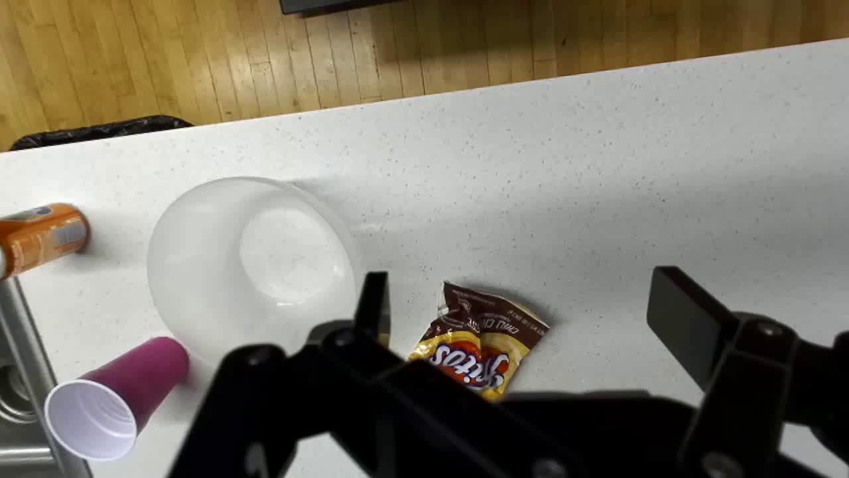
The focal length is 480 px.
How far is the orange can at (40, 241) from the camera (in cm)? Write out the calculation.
True size: about 5.7 cm
Edges: (31, 209), (47, 262)
Size in the image = sqrt((47 - 31)^2 + (262 - 209)^2) = 55 px
Distance = focal length * true size / size in the image = 480 * 5.7 / 55 = 49.7 cm
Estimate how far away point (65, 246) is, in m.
0.510
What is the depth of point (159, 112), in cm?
142.8
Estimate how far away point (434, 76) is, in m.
1.331
